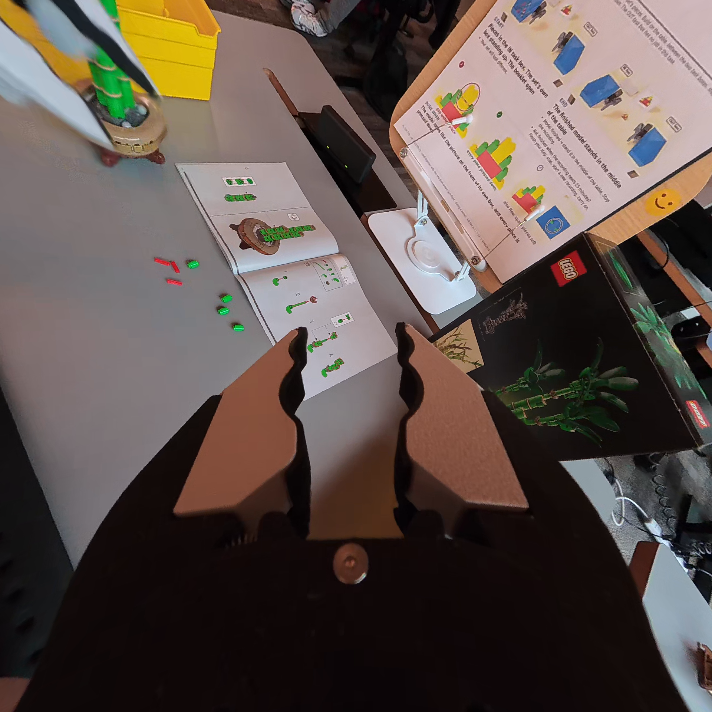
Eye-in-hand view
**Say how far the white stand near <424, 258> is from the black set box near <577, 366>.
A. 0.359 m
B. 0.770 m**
A. 0.359 m

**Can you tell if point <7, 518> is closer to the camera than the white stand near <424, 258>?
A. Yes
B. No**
A. Yes

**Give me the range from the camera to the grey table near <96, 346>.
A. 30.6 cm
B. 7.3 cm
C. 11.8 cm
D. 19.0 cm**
A. 30.6 cm

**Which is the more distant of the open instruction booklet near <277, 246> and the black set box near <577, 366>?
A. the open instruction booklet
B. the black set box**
A. the open instruction booklet

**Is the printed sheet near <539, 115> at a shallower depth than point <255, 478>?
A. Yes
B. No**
B. No

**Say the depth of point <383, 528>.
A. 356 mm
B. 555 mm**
A. 356 mm

